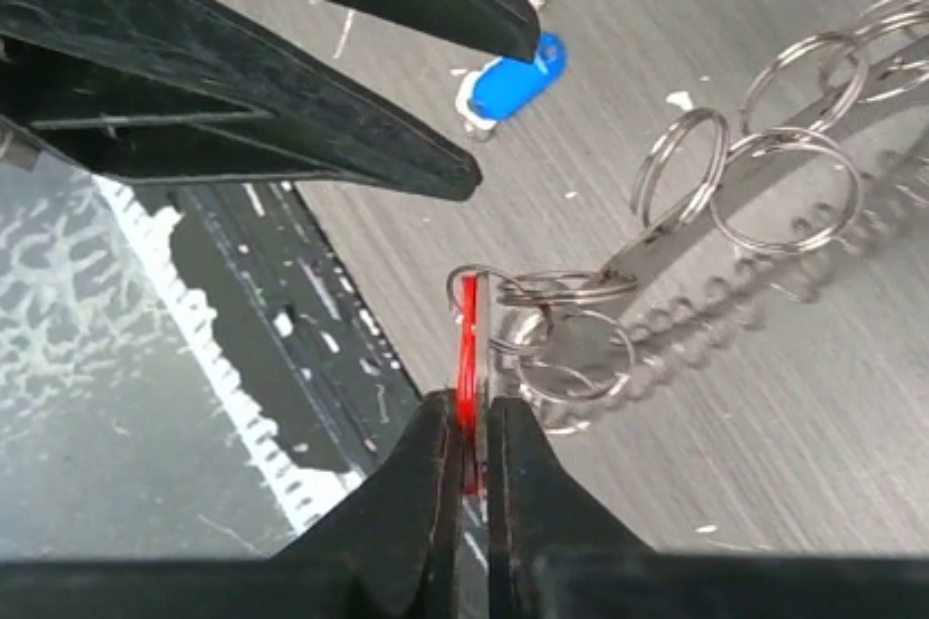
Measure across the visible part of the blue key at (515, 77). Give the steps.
Actual span ≈ 4.9 cm
Edges: (474, 111), (561, 41)
Span in the image = √((561 − 474)² + (111 − 41)²) = 112 px
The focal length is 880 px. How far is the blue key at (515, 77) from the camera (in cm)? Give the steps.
Distance = focal length × actual span / span in the image = 880 × 4.9 / 112 = 38.5 cm
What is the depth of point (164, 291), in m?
0.529
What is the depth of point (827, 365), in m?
0.348
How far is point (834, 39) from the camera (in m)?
0.312
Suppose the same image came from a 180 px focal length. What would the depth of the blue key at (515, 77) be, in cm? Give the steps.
Distance = focal length × actual span / span in the image = 180 × 4.9 / 112 = 7.9 cm
